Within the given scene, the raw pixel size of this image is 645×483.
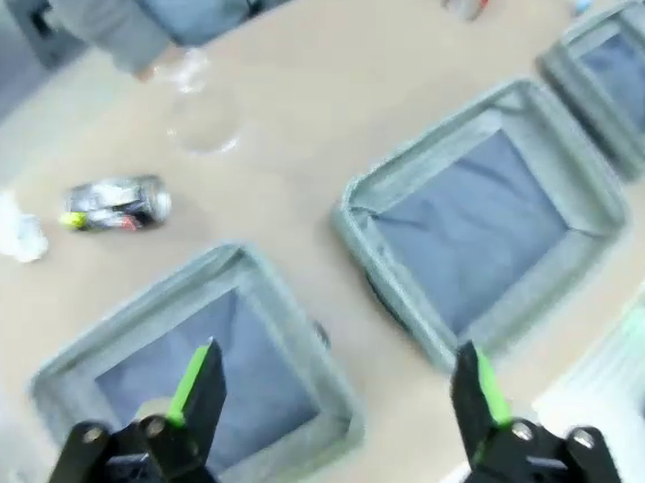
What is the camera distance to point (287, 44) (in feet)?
1.57

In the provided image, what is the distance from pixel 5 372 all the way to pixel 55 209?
22.1 cm

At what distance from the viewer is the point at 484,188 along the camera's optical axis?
0.45 metres

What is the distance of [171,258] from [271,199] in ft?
0.42

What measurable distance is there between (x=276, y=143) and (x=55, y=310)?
1.078 ft

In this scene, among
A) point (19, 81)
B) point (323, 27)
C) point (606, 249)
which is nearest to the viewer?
point (606, 249)

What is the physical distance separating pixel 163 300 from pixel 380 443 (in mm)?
270

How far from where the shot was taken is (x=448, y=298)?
16.83 inches

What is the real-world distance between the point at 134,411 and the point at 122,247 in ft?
0.61

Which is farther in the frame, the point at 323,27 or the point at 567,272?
the point at 323,27

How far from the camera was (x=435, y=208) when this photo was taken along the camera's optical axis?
0.44 metres

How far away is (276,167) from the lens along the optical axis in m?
0.45

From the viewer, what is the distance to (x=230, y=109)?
0.46m

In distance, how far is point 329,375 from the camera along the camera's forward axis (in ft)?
1.28

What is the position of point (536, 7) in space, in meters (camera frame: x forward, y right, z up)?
(0.516, 0.336, 0.371)

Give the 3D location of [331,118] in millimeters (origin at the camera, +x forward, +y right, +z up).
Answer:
(463, 11, 142)

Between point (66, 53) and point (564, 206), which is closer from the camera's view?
point (564, 206)

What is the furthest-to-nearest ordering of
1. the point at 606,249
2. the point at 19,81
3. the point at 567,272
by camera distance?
the point at 19,81
the point at 567,272
the point at 606,249

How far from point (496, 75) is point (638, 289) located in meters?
0.35

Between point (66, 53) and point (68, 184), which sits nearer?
point (68, 184)

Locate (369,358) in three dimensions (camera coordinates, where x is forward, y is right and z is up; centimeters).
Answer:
(41.9, 4.9, -12.2)

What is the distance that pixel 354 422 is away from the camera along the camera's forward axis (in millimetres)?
353

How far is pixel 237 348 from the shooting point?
41.1 cm
